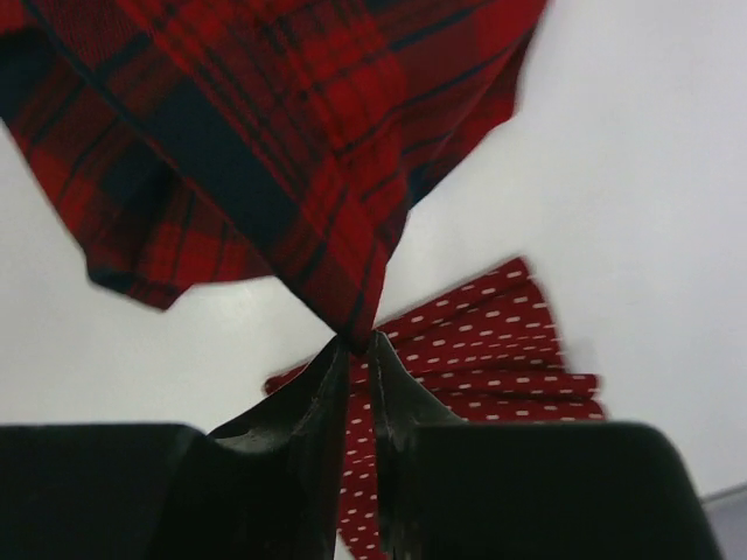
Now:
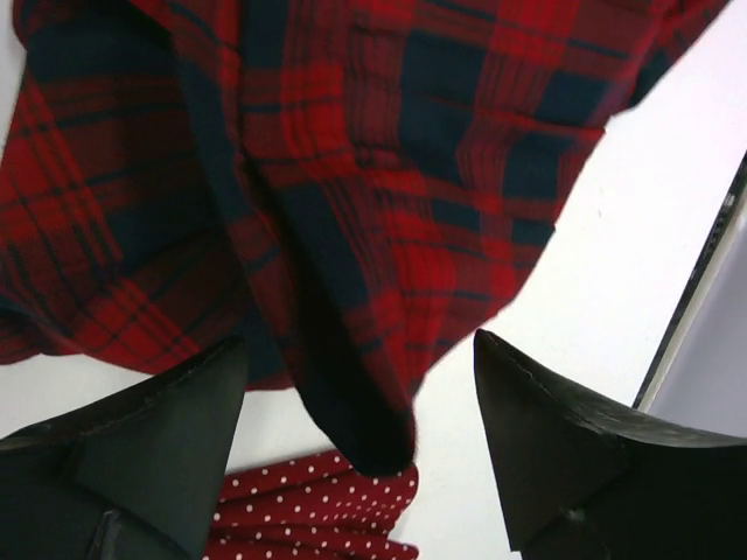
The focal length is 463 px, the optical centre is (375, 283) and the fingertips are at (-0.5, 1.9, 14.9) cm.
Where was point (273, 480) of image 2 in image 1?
[418, 323]
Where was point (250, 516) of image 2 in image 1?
[412, 364]
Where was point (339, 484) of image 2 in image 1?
[476, 313]
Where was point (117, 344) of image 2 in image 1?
[182, 270]
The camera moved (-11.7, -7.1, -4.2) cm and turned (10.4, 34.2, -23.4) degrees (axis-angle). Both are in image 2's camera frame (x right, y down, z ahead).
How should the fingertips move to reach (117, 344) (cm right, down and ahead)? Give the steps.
In image 1: (182, 270)
Lens distortion: small
Corrected for the turn = (182, 270) rotated by (-10.4, -34.2, 23.4) degrees = (-294, 167)
Disparity in x = -294 - 117 = -411 px
Pixels from centre = -294 - 375 = -669 px
Depth = (focal length · move right - pixels from centre · move ahead) / disparity = (463 · (-11.7) - (-669) · (-4.2)) / (-411) = (-5417.1 - 2809.8) / (-411) = -8226.9 / (-411) = 20.0 cm
Right of the camera ≈ -11.3 cm
Down from the camera ≈ 2.7 cm
Offset = (right, down, depth) - fingertips = (-11.3, 2.7, 20.0) - (-0.5, 1.9, 14.9) = (-10.8, 0.8, 5.1) cm
Would closing now pinch that exact spot? no
